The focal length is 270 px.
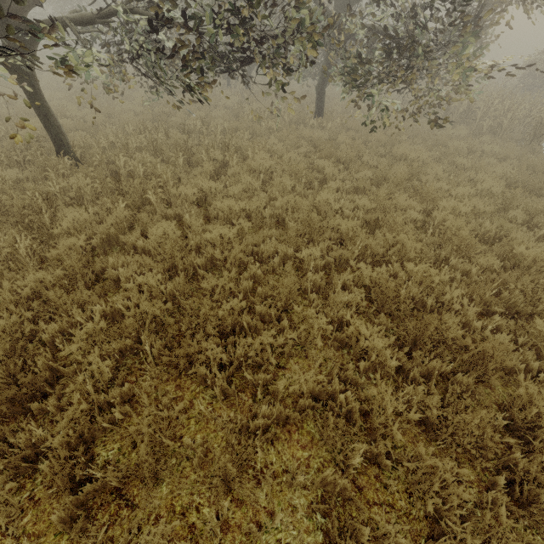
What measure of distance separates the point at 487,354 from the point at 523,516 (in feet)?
4.83

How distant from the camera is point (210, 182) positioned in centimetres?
621

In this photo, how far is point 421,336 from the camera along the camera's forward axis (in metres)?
3.61

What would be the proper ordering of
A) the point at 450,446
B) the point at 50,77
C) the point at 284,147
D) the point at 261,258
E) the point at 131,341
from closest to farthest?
the point at 450,446 → the point at 131,341 → the point at 261,258 → the point at 284,147 → the point at 50,77

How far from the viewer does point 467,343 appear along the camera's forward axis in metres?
3.28

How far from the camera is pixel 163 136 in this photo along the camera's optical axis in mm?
9023

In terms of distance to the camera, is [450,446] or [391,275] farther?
[391,275]

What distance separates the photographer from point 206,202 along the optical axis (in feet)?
22.1

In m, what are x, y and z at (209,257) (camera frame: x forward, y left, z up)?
(4.76, 1.09, 0.26)

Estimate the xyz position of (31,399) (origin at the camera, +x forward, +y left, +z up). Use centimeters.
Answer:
(290, 256, -137)

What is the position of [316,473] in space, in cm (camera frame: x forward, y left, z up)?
(268, -44, -198)

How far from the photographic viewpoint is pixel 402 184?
7246 millimetres

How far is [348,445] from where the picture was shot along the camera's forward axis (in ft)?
9.45

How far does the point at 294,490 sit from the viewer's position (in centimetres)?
257

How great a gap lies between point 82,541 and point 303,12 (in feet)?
26.3

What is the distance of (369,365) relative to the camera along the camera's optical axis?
341 cm

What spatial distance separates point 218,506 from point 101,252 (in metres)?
4.37

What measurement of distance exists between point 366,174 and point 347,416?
6.43 metres

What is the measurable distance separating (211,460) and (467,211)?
22.2ft

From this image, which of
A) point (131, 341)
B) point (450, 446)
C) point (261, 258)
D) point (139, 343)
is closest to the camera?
point (450, 446)

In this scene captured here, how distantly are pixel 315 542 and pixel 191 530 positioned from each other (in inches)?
41.8

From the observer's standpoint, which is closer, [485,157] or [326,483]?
[326,483]
